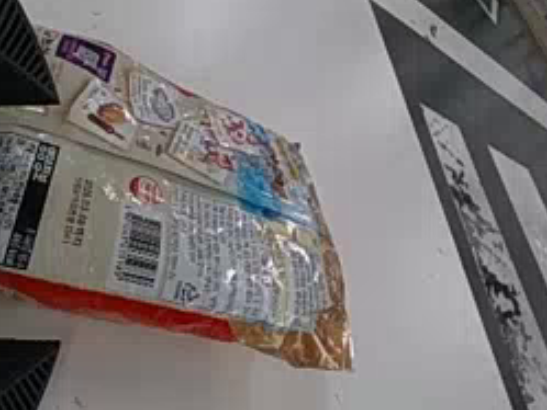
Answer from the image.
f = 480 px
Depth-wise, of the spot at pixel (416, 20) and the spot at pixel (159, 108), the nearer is the spot at pixel (159, 108).
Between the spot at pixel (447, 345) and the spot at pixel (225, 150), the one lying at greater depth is the spot at pixel (447, 345).
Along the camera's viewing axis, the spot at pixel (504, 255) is 101 in out.
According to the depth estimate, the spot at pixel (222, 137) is 11 in from the camera.
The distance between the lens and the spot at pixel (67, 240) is 7 in.
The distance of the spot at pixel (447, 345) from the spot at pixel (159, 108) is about 12 in.
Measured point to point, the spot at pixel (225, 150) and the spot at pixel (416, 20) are 148 in apart.
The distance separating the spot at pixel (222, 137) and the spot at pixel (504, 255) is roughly 103 in.
